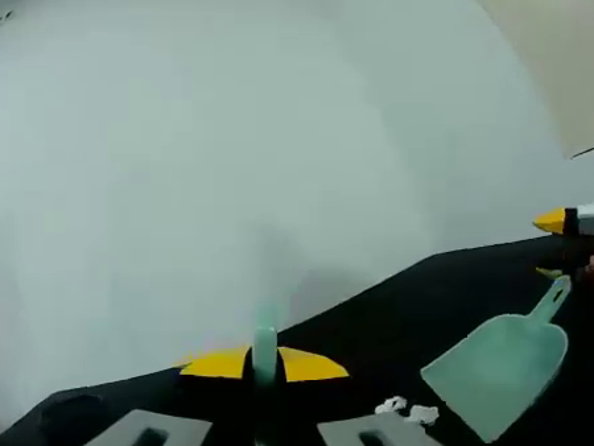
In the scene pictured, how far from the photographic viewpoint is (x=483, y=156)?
57.8 cm

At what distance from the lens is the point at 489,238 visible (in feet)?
2.06

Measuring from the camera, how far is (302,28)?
0.82 metres

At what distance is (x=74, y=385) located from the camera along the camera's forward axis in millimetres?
447

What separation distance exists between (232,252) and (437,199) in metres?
0.61

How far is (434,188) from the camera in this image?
76.8 centimetres

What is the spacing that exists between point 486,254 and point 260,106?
0.71 m

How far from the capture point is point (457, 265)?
0.60m

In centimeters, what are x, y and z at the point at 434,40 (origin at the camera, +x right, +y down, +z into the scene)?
(38.3, -47.6, 55.8)

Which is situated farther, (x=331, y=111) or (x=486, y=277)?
(x=331, y=111)

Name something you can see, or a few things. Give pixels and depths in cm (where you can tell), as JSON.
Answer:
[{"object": "thin mint-green broom handle", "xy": [264, 350], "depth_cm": 9.5}, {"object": "plain white wall", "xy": [164, 145], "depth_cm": 61.9}, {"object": "black tabletop", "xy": [401, 330], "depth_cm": 41.6}, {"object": "beige panel", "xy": [547, 0]}, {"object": "mint-green dustpan", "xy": [498, 362]}]

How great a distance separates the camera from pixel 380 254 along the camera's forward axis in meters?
0.79

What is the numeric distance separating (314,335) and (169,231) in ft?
1.31

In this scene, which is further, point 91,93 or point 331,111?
point 331,111

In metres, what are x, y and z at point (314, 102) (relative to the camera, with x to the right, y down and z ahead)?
(0.060, -0.360, 0.782)

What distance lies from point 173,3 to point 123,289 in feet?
3.06

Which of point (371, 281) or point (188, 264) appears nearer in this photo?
point (188, 264)

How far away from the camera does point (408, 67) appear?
685mm
